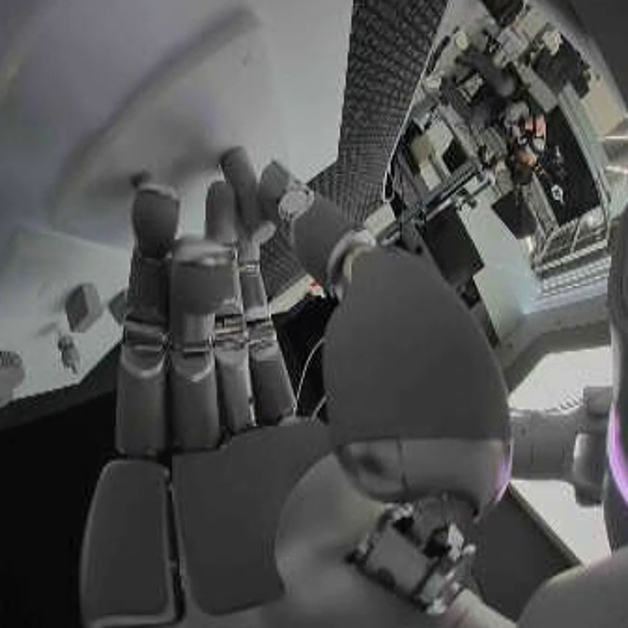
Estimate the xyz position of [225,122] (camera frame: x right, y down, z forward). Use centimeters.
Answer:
(-4.4, -7.6, 10.4)

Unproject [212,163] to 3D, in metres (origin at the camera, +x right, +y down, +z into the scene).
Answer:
(-0.057, -0.067, 0.123)

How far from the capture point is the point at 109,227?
0.102m

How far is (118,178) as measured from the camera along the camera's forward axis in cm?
8.4

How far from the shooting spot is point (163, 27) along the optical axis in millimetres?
49

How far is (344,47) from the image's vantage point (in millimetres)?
108

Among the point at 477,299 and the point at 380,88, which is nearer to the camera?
the point at 380,88

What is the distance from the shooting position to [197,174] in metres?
0.121

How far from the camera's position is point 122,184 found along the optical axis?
0.088 m

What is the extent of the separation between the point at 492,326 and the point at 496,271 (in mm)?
696

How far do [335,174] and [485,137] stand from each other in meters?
2.687

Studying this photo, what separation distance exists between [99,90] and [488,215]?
11.780 ft

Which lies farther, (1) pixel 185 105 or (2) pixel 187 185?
(2) pixel 187 185

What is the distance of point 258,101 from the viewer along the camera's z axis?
0.108m

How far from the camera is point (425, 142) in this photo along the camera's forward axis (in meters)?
1.074

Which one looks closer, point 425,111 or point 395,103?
point 395,103

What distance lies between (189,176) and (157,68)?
0.060 m
